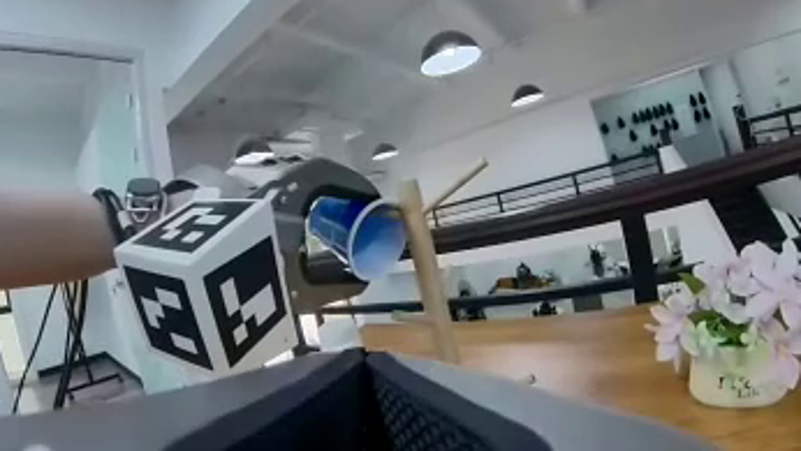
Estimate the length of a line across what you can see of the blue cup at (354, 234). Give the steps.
Real size ≈ 6.0 cm
Endpoints: (353, 273), (356, 199)
Size in the image = √((356 − 353)² + (273 − 199)²) = 74 px
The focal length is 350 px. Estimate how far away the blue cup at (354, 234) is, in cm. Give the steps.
Distance from the camera = focal length × real size ÷ size in the image = 350 × 6.0 ÷ 74 = 28.4 cm
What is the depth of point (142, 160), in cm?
176.5
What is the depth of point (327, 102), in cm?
615.0
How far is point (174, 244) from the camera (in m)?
0.143
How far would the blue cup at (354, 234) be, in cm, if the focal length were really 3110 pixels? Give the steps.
Distance from the camera = focal length × real size ÷ size in the image = 3110 × 6.0 ÷ 74 = 252.2 cm
